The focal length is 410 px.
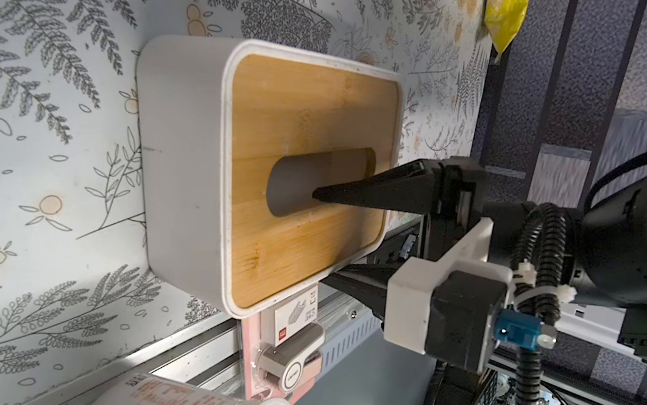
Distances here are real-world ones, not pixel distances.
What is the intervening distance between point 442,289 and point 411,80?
332 millimetres

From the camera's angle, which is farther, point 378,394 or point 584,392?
point 584,392

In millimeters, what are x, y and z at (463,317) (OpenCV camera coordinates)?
(56, 44, 159)

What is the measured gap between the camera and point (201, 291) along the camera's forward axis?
20.3 cm

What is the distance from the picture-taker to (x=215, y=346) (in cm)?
28.2

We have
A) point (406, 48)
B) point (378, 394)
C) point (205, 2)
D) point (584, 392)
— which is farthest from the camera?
point (584, 392)

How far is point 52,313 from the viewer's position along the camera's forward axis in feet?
0.618

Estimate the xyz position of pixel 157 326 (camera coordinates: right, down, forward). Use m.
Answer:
(-0.097, 0.069, 0.238)

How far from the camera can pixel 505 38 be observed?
583 mm

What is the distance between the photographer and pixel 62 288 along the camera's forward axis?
7.50 inches

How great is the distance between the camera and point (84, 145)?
190 mm

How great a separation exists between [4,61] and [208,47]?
0.073 meters

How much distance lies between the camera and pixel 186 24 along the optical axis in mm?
223

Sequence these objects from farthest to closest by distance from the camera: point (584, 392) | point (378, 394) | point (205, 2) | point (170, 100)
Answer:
point (584, 392), point (378, 394), point (205, 2), point (170, 100)

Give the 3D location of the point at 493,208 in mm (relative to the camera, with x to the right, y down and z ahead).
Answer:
(102, 5, 243)

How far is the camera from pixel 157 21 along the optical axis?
210 millimetres

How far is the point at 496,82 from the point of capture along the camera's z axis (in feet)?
2.456

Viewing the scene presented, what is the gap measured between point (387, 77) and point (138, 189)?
6.66 inches

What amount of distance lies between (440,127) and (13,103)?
1.609 feet

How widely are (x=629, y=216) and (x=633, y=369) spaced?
0.679 meters

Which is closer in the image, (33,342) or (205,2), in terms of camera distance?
(33,342)

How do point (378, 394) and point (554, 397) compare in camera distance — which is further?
point (554, 397)

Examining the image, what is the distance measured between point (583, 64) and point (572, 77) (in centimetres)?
2.1
